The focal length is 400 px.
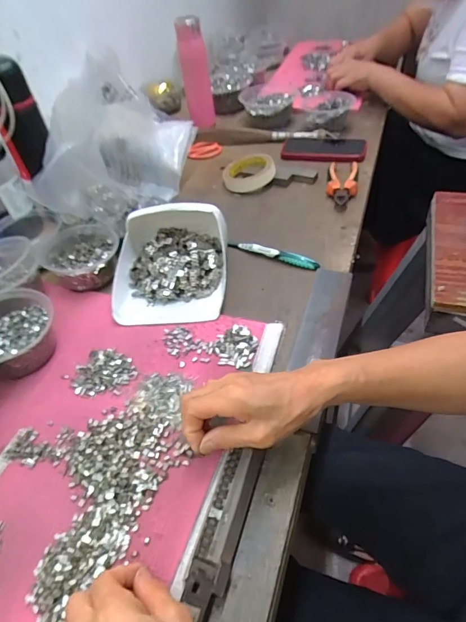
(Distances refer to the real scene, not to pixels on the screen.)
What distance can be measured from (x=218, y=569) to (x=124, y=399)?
200 millimetres

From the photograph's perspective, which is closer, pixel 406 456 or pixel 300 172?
pixel 406 456

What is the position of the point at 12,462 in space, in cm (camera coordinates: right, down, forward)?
(-22.4, 15.4, 40.3)

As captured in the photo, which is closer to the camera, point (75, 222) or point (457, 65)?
point (75, 222)

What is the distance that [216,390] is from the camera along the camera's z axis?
0.35 meters

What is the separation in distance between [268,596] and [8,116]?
2.237 feet

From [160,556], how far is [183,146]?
2.233ft

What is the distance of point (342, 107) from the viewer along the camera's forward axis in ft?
2.83

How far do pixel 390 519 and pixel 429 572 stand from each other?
0.204 ft

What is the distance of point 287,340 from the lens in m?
0.49

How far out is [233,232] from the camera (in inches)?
24.54

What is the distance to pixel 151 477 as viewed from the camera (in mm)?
376

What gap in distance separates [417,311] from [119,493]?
31.55 inches

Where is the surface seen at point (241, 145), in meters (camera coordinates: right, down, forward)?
(0.019, -0.381, 0.911)

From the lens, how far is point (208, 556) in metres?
0.32

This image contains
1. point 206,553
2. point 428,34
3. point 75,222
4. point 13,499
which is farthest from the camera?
point 428,34

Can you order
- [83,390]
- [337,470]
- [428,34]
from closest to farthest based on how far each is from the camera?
[83,390]
[337,470]
[428,34]

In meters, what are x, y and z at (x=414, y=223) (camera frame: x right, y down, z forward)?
(0.531, -0.256, 1.160)

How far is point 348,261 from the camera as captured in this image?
1.905ft

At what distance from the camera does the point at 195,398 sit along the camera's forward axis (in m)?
0.35

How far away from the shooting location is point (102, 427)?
41.9 cm

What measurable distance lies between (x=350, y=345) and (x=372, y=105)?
2.044ft

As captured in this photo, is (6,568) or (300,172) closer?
(6,568)
